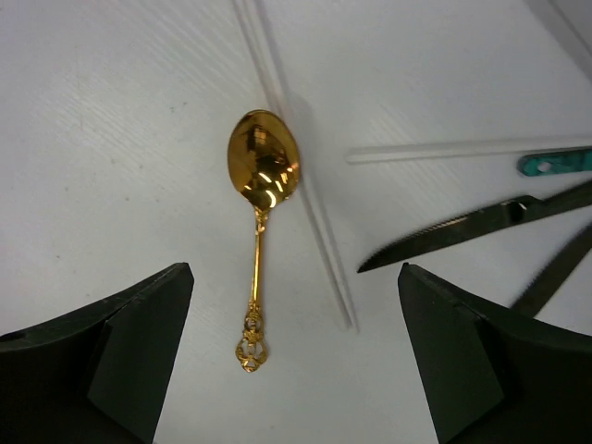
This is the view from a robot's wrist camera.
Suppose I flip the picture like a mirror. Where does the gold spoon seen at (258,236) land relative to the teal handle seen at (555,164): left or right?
Right
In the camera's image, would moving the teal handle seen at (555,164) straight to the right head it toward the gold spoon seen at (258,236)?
No
